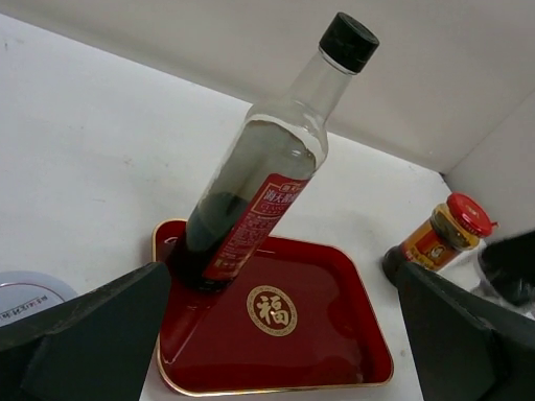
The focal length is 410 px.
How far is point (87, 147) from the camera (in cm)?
41.0
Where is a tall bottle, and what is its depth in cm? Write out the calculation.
Position in the image: (277, 151)
Opposite edges: (241, 130), (308, 180)
Span in the image = sqrt((308 - 241)^2 + (180 - 130)^2) = 84 px
True span ≈ 5.8 cm
Depth = focal length * true span / span in the image = 410 * 5.8 / 84 = 28.3 cm
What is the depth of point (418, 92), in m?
0.750
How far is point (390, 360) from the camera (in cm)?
41.1
